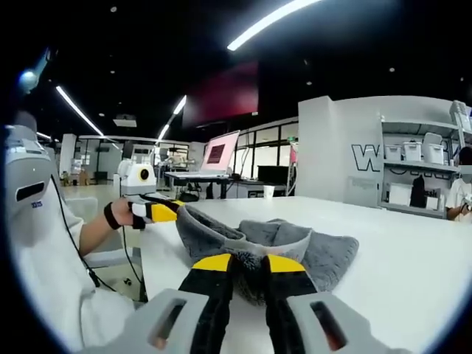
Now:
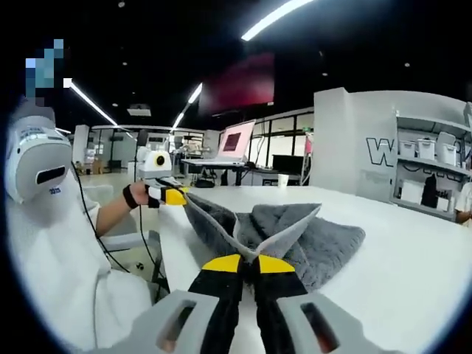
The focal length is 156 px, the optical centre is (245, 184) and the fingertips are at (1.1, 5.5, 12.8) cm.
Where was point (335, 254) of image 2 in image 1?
[330, 268]
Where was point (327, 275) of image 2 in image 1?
[326, 290]
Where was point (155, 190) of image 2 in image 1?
[139, 207]
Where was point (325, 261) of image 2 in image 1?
[321, 277]
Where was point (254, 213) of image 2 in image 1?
[242, 228]
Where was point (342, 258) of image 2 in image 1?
[338, 272]
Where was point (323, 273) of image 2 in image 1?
[321, 289]
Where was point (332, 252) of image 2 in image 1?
[327, 267]
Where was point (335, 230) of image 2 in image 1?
[328, 242]
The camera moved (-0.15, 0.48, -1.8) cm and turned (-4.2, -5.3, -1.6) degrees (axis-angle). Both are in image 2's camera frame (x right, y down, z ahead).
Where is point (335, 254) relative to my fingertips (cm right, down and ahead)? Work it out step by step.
Match in image 1: (330, 268)
Lens distortion: too large to triangulate
Estimated depth ≈ 19.7 cm
Right of the camera ≈ 14.0 cm
Down from the camera ≈ 10.9 cm
From the fingertips = (right, down, depth) - fingertips = (14.0, 10.9, 19.7) - (1.1, 5.5, 12.8) = (12.9, 5.4, 6.9) cm
If I closed now, would that point be between the fingertips? no
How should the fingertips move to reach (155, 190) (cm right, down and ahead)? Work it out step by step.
Match in image 1: (139, 207)
Lens distortion: too large to triangulate
Estimated depth ≈ 26.6 cm
Right of the camera ≈ -17.5 cm
Down from the camera ≈ 1.2 cm
From the fingertips = (right, down, depth) - fingertips = (-17.5, 1.2, 26.6) - (1.1, 5.5, 12.8) = (-18.6, -4.3, 13.8) cm
If I closed now, would that point be between the fingertips? no
